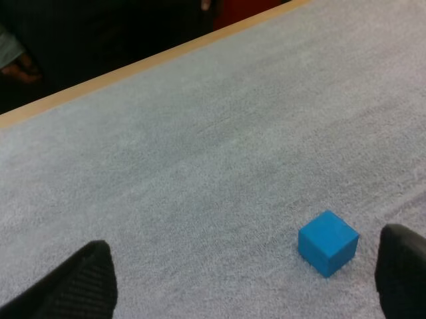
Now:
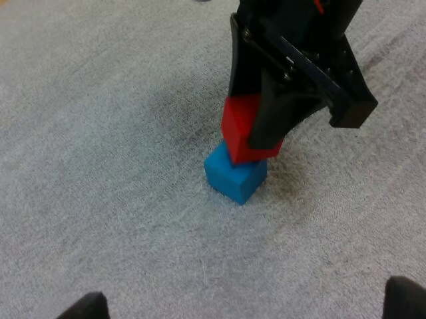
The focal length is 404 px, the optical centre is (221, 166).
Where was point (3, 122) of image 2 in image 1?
[136, 161]
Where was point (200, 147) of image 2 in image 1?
[295, 217]
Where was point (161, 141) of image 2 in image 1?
[261, 203]
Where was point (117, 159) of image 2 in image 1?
[221, 211]
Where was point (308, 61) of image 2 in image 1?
moved
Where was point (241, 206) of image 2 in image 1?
[325, 279]
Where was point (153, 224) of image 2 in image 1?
[242, 275]
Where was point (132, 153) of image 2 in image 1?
[235, 209]
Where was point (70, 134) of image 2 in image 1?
[187, 182]
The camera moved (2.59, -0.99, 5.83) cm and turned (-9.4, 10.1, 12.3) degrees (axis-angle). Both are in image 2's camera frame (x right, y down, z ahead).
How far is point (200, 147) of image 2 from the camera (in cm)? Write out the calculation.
Same point in image 1: (295, 217)
Lens distortion: small
With the camera's turn undone = (295, 217) rotated by (9.4, -10.1, -12.3) degrees = (225, 141)
Disparity in x = 225 - 200 = 25 px
Pixels from centre = 225 - 221 = 4 px
Depth = (focal length × move right - pixels from centre × move ahead) / disparity = (404 × 2.59 - 4 × 5.83) / 25 = (1046.36 - 23.32) / 25 = 1023.04 / 25 = 40.9 cm
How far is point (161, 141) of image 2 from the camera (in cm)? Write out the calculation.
Same point in image 1: (261, 203)
Lens distortion: small
With the camera's turn undone = (261, 203) rotated by (9.4, -10.1, -12.3) degrees = (190, 135)
Disparity in x = 190 - 161 = 29 px
Pixels from centre = 190 - 221 = -31 px
Depth = (focal length × move right - pixels from centre × move ahead) / disparity = (404 × 2.59 - (-31) × 5.83) / 29 = (1046.36 - (-180.73)) / 29 = 1227.09 / 29 = 42.3 cm
